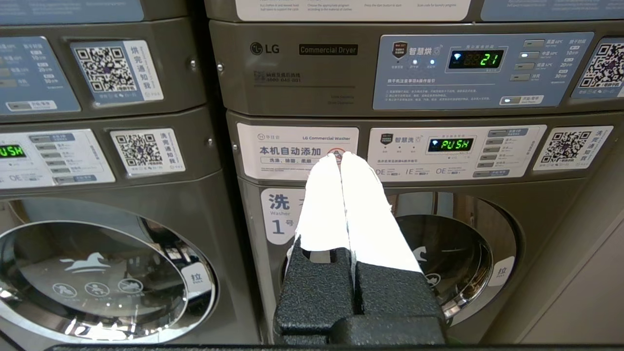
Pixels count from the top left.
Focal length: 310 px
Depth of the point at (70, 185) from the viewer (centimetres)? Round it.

53 cm

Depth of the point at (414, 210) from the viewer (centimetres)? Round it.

59 cm

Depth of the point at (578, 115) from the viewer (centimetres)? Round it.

49 cm

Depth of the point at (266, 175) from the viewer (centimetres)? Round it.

54 cm

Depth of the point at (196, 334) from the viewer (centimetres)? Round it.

86 cm

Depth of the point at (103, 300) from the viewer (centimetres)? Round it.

74 cm

